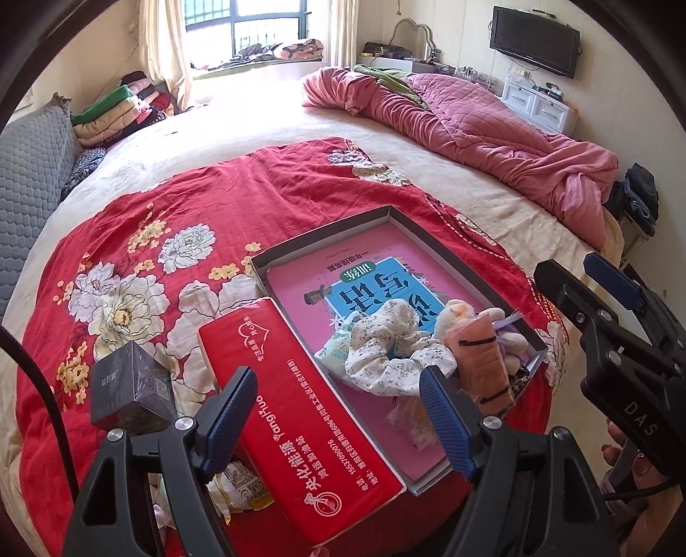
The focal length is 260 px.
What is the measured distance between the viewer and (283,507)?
117mm

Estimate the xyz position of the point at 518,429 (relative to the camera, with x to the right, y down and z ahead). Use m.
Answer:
(0.195, 0.142, 0.214)

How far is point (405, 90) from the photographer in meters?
0.761

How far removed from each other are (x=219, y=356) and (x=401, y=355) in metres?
0.159

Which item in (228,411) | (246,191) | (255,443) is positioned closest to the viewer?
(228,411)

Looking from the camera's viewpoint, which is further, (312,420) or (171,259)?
(171,259)

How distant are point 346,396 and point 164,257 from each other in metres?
0.350

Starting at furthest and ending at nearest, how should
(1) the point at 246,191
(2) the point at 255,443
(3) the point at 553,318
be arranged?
(1) the point at 246,191, (3) the point at 553,318, (2) the point at 255,443

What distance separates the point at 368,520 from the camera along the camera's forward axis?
0.172m

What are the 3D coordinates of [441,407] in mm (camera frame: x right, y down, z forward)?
(38, 40, 87)

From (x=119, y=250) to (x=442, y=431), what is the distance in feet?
1.841

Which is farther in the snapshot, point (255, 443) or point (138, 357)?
point (138, 357)

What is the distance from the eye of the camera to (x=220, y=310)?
28.8 centimetres

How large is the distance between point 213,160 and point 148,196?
0.696 ft

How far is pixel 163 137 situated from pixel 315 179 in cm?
96.1

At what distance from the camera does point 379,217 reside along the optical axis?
15.08 inches

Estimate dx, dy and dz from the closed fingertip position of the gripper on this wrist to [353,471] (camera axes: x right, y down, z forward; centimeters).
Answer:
(0.8, 6.8, 0.2)

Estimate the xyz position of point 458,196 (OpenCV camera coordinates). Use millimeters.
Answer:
(242, -213, 474)

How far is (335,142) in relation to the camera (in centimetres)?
59.3

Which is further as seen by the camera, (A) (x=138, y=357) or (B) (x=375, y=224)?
(B) (x=375, y=224)

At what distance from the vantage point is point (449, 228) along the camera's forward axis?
0.389m

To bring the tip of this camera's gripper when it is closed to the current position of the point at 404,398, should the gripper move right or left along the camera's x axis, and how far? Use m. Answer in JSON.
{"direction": "right", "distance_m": 0.053}

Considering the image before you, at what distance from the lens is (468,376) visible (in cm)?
21.3

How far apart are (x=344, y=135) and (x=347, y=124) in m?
0.131

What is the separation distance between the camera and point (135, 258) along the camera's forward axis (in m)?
0.354

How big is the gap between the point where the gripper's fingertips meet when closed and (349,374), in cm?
7.3

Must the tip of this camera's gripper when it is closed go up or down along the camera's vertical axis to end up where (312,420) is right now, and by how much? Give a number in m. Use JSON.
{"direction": "down", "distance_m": 0.041}
